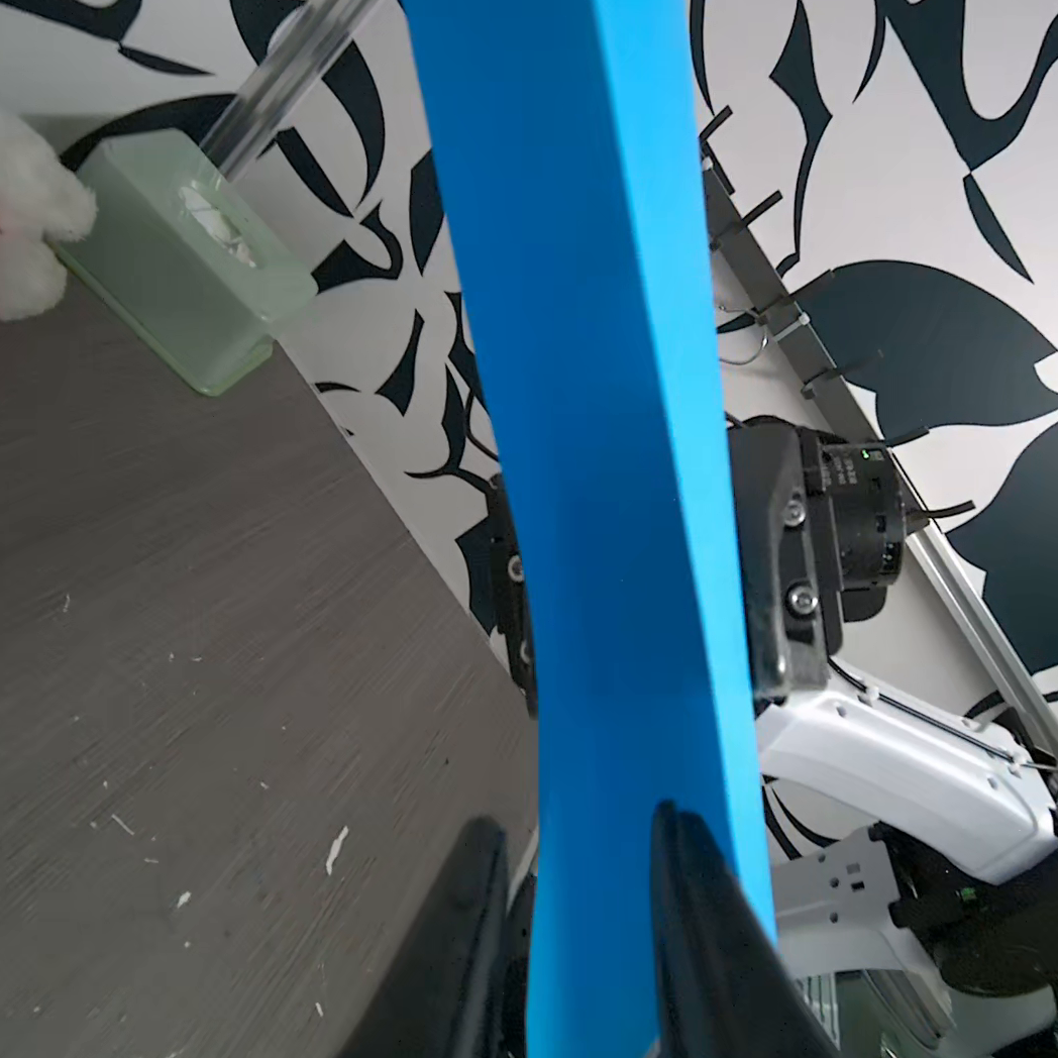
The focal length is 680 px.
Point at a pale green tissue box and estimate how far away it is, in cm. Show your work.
Pixel: (181, 255)
Edges: (119, 315), (236, 197)
Size in pixels = sqrt((236 - 119)^2 + (315 - 197)^2) = 166 px
True size: about 14.6 cm
Distance = focal length * true size / size in pixels = 680 * 14.6 / 166 = 59.8 cm
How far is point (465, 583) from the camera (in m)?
0.83
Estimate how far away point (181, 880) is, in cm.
42.3
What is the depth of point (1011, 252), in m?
0.59
